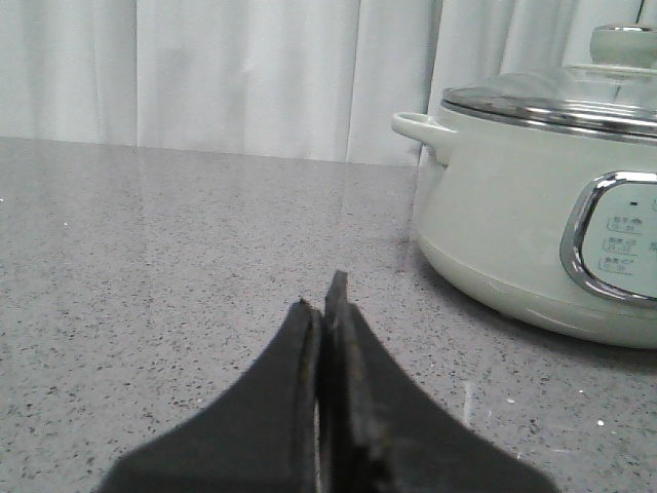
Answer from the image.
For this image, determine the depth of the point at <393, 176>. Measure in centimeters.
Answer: It's about 72.7 centimeters away.
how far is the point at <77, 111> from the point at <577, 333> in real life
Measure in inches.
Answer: About 28.7 inches apart.
